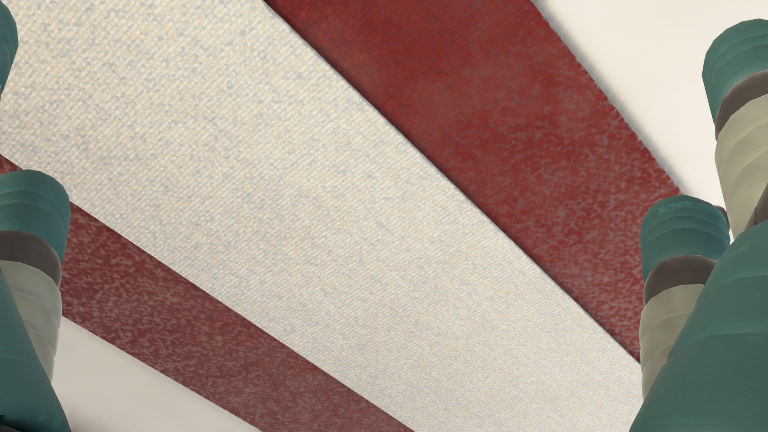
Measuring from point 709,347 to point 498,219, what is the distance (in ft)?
1.53

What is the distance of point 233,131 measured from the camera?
0.47m

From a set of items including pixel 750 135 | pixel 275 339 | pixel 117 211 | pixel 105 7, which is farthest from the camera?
pixel 275 339

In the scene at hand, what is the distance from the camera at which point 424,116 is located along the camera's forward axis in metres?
0.46

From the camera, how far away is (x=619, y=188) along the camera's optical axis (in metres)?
0.50

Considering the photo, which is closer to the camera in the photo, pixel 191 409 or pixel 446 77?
pixel 446 77

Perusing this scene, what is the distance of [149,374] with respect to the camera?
650 mm

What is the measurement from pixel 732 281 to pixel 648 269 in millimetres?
66

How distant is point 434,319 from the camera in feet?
1.91

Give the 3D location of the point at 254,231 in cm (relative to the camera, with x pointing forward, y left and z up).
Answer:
(52.1, 9.9, -1.2)

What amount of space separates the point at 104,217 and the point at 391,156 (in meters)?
0.22

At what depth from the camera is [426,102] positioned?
0.46 meters

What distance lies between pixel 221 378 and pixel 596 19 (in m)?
0.45

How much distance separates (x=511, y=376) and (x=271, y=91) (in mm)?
351

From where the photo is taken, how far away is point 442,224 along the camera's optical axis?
51.7 cm

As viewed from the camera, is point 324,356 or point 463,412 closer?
point 324,356

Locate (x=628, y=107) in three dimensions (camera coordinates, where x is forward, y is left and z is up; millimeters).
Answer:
(470, -169, 75)

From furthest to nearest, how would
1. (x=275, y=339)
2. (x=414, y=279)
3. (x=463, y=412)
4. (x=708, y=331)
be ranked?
(x=463, y=412) > (x=275, y=339) > (x=414, y=279) > (x=708, y=331)

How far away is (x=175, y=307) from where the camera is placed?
0.58 m

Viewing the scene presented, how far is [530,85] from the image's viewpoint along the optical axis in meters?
0.45

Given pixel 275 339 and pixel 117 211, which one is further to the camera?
pixel 275 339

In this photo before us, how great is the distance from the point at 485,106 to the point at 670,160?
0.15 metres

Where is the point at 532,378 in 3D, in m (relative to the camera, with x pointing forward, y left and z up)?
(0.631, -0.138, -0.151)
